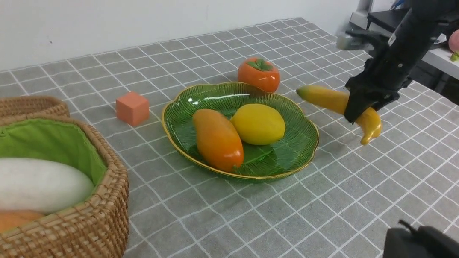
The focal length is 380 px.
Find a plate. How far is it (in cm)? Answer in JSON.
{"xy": [274, 160], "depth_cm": 62.8}
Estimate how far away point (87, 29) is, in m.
0.77
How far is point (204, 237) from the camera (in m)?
0.50
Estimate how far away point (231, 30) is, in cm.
107.5
